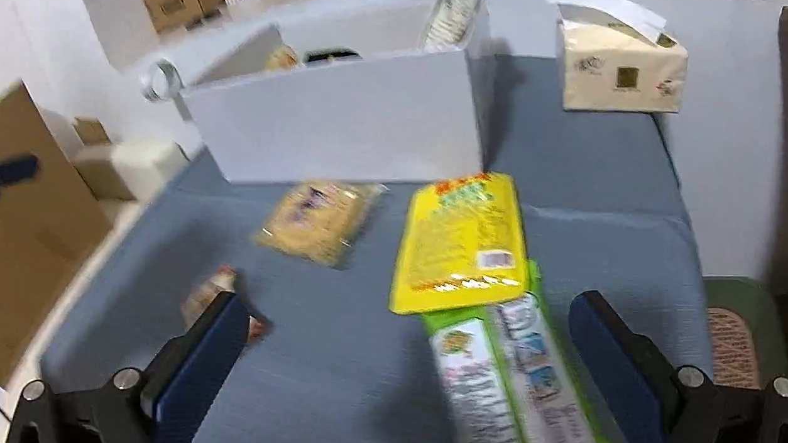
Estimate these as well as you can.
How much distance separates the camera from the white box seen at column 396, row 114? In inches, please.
Roughly 11.6 in from the viewpoint.

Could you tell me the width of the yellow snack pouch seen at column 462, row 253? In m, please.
Maybe 0.086 m.

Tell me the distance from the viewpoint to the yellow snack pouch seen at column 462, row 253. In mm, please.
Its depth is about 242 mm.

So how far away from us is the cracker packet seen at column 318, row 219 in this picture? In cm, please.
29.8 cm from the camera.

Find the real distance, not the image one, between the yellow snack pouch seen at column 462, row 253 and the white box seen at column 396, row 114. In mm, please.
Estimated: 118 mm.

